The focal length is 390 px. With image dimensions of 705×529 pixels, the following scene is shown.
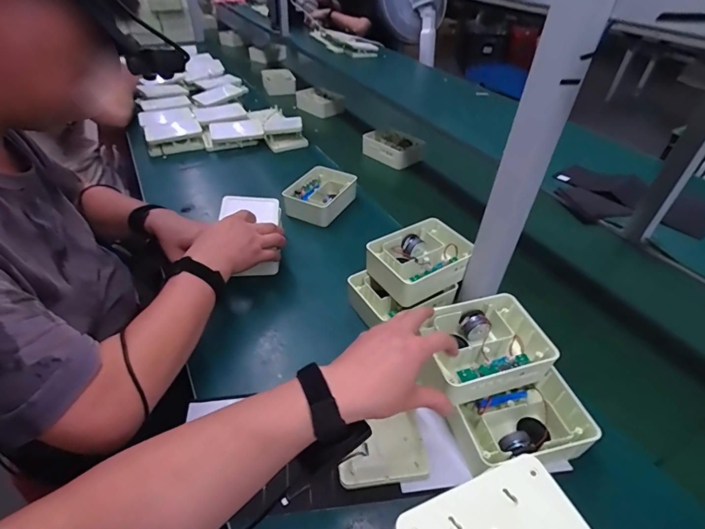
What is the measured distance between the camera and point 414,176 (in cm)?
101.6

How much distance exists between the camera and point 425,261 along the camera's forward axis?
1.882ft

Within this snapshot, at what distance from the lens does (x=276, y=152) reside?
102.4 centimetres

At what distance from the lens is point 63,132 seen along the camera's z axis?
3.629ft

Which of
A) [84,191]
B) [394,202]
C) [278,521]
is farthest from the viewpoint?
[394,202]

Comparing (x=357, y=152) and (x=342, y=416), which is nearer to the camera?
(x=342, y=416)

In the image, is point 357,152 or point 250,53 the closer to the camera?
point 357,152

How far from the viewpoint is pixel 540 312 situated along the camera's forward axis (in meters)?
0.72

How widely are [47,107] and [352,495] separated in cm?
63.9

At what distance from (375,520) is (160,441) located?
0.23m

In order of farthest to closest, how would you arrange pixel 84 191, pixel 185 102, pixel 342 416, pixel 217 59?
pixel 217 59
pixel 185 102
pixel 84 191
pixel 342 416

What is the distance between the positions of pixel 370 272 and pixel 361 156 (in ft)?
1.81

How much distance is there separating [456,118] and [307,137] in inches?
46.01

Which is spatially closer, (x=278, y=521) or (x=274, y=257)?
(x=278, y=521)

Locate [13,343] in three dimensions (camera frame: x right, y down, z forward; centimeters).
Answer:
(-28.9, 6.7, 33.0)

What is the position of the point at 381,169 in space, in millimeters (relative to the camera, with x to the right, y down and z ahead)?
(76, -251, 1020)

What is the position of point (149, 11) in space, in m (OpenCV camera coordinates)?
(-0.940, -1.170, 1.792)

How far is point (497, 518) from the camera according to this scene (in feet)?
0.99

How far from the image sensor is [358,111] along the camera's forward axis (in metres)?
1.65

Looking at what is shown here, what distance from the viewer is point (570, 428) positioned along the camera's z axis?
44.6 cm

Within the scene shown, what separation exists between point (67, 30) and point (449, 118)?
5.810 feet

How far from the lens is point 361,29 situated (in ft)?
6.50

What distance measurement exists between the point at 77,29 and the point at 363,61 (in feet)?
5.09
